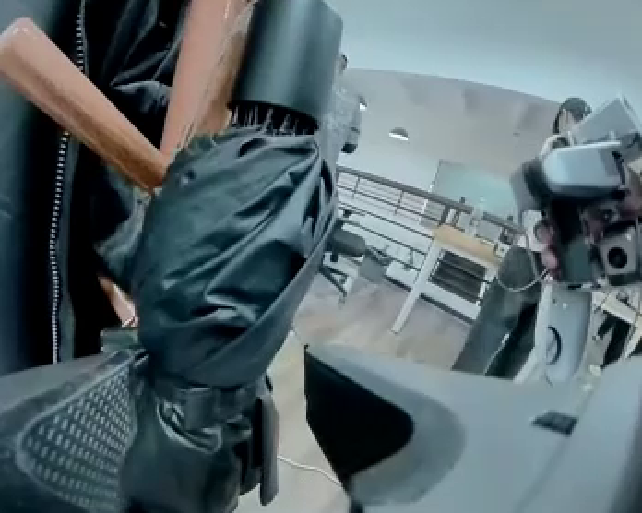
Q1. Is it the spot at (106, 242) or the spot at (268, 115) that's closer to the camera?
A1. spot at (268, 115)

Q2. In this picture, how far from the camera is the spot at (384, 52), in meters? Round it.
A2. 3.50

Q3. Please identify which of the spot at (6, 277) and the spot at (133, 196) is nearest the camera.
A3. spot at (6, 277)

Q4. depth check: the spot at (154, 102) vs the spot at (327, 384), which is farther
A4. spot at (154, 102)

Q5. The spot at (133, 196) to the spot at (384, 52), how far, in meters? Round it.
A5. 4.51

Q6. What distance separates the spot at (268, 115) from the spot at (154, 102), in meters? Round it.
A6. 0.07

